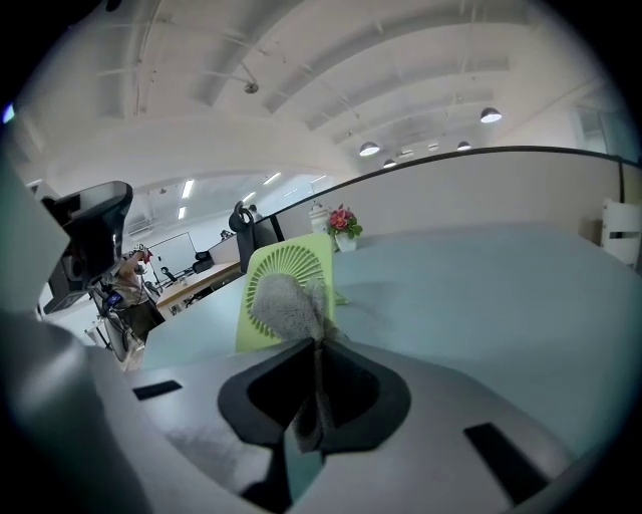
Tell me how far into the scene the surface at (230, 341) sits, measured from the camera. (Unit: m)
0.22
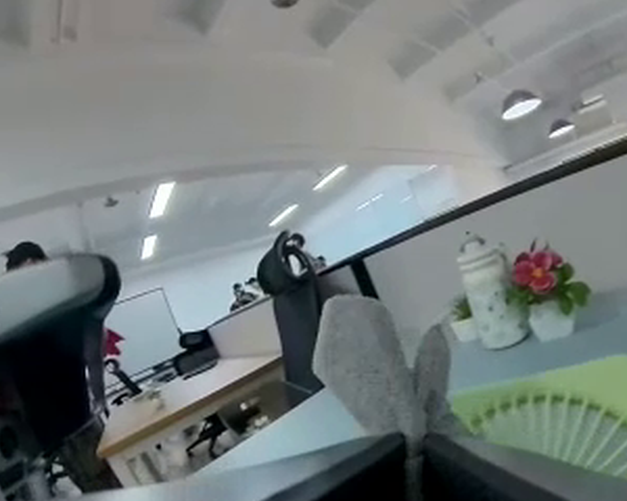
Tell me how far into the scene the small grey felt cloth seen at (362, 351) sits, measured from the camera. (Unit: m)
0.11
